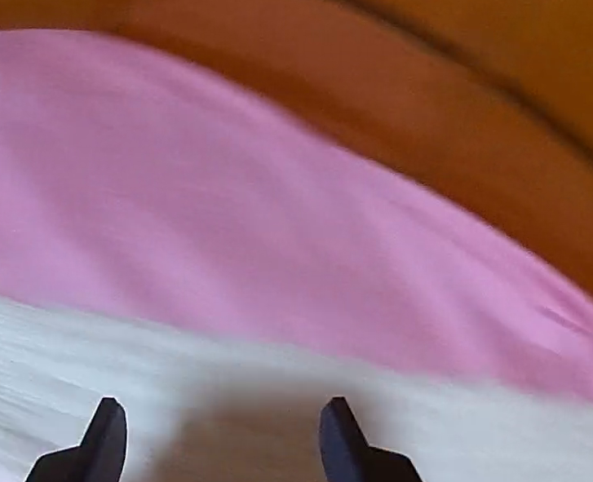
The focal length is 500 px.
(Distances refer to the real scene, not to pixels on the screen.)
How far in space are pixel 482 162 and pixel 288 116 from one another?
7.06 inches

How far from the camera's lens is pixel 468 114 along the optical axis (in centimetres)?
41.9

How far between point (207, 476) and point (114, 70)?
345 mm

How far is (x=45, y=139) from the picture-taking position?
0.291 metres

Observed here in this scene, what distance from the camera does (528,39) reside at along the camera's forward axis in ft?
1.213

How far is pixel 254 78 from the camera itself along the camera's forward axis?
47.5 cm

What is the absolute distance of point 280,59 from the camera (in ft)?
1.499

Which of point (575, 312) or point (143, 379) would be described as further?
point (575, 312)

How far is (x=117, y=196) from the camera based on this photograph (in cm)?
28.4

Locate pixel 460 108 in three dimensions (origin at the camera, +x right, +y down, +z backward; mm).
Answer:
(147, -118, -419)

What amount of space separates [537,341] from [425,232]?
128 mm

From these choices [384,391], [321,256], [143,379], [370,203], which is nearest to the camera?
[143,379]

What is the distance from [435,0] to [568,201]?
20.9cm

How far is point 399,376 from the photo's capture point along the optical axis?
10.81 inches

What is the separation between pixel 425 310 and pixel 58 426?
24.4 centimetres

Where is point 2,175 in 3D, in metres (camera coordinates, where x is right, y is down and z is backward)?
(-0.165, -0.041, -0.249)

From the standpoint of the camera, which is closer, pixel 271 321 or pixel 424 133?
pixel 271 321

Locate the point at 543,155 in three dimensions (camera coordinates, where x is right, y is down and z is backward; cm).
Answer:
(22.2, -7.9, -40.7)

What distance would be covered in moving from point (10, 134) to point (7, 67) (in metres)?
0.103

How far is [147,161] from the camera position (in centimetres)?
32.2

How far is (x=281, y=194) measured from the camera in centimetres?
35.7

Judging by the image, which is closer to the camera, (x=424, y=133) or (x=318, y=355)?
(x=318, y=355)

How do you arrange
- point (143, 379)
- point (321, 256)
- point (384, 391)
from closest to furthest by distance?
point (143, 379), point (384, 391), point (321, 256)
